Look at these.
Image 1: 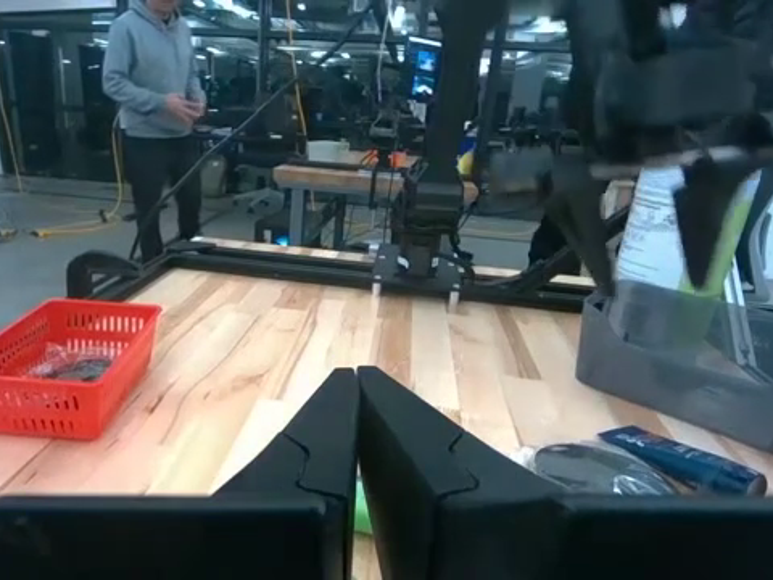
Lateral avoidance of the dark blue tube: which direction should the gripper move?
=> Left
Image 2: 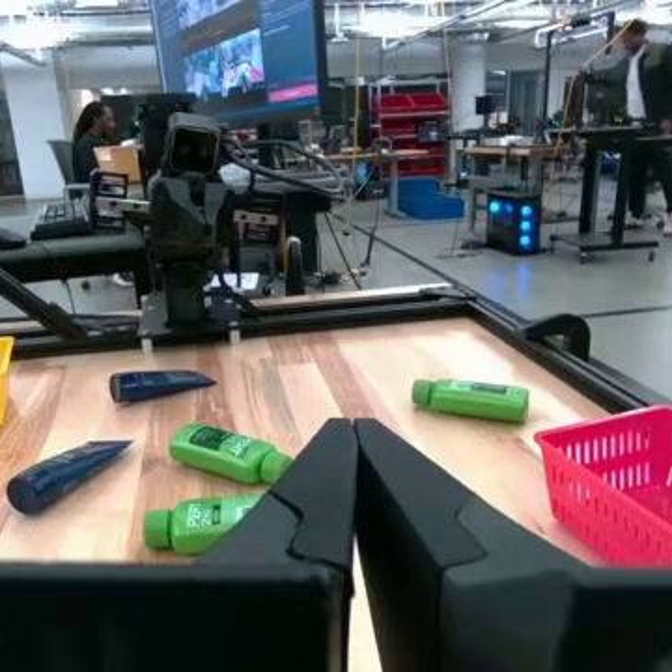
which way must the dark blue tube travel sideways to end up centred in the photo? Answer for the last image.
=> Right
